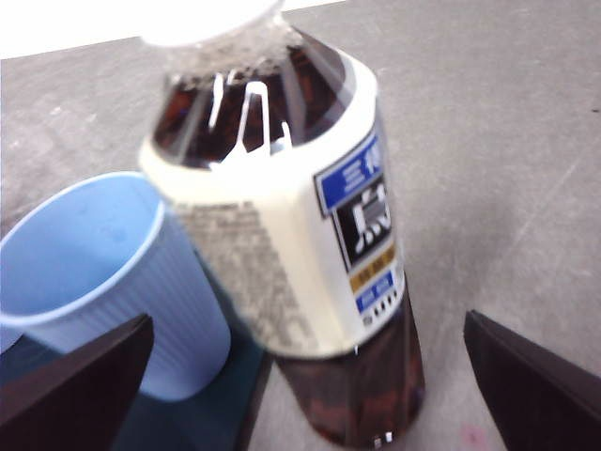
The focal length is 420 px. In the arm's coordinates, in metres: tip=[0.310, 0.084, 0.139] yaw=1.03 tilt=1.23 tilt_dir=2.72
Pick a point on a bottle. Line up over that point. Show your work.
Bottle: at (291, 236)
Where the gripper would land: (311, 325)
Gap right in the picture ≈ 0.008 m, ignoring height (the point only appears left of the landing spot because of the viewpoint)
Gap up in the picture ≈ -0.005 m, ignoring height (the point only appears above the landing spot because of the viewpoint)
Picture right, in the arm's axes = (cos(yaw), sin(yaw)) = (cos(1.03), sin(1.03)) = (0.515, 0.857)
Picture up, in the arm's axes = (-sin(yaw), cos(yaw)) = (-0.857, 0.515)
Move = gap right × picture right + gap up × picture up = 0.008 × (0.515, 0.857) + (-0.005) × (-0.857, 0.515) = (0.008, 0.004) m
Target = tip + move = (0.310, 0.084) + (0.008, 0.004) = (0.318, 0.088) m
Distance to move = √(0.008² + 0.004²) = 0.009 m
Already lined up (within 0.02 m)? 0.009 < 0.02, so yes
